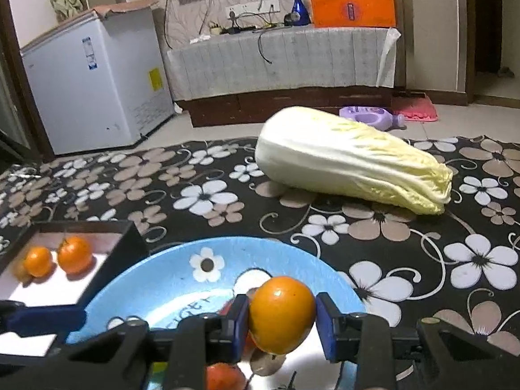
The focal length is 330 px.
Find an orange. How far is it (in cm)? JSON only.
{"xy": [283, 305], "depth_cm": 13.0}
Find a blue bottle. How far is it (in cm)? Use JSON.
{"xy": [300, 18], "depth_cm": 160.1}
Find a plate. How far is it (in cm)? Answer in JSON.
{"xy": [189, 279], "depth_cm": 25.4}
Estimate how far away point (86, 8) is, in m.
1.79
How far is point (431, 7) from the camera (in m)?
1.48
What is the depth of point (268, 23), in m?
1.75
